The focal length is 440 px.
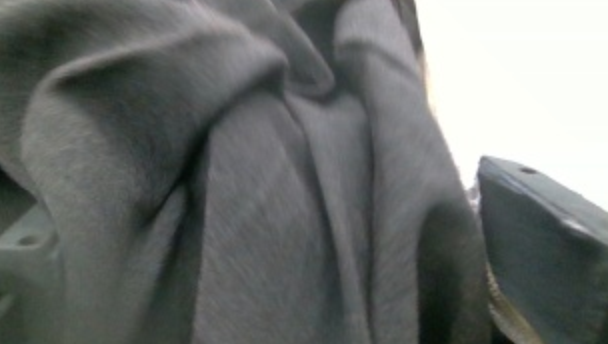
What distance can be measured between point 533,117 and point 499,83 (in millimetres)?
39

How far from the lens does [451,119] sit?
29.5 centimetres

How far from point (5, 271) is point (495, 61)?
0.345 m

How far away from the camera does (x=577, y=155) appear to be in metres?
0.270

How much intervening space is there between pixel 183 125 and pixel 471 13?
0.373 metres

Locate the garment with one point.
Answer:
(237, 173)

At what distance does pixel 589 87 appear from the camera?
313 millimetres

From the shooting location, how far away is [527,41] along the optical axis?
1.164 ft

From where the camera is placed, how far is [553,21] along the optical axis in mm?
374

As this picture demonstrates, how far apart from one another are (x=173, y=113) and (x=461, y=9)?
0.378m

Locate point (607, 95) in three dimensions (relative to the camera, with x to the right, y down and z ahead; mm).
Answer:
(200, -52, 307)

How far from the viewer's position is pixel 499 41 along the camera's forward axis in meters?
0.355

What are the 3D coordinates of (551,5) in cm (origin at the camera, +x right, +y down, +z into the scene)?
(21.3, -14.5, 39.2)

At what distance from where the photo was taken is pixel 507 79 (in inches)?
12.66

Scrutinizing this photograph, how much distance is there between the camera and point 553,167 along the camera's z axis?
0.868 feet
